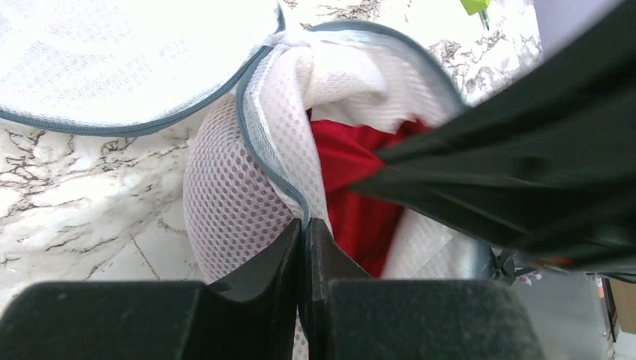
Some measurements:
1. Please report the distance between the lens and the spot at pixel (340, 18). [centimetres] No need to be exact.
~28 cm
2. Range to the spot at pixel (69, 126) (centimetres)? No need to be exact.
~16 cm
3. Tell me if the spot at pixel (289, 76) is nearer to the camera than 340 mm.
Yes
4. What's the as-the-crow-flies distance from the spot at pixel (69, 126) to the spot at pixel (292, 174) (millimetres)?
~122 mm
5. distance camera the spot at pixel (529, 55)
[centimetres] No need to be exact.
~55 cm
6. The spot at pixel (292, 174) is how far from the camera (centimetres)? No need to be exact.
~14 cm
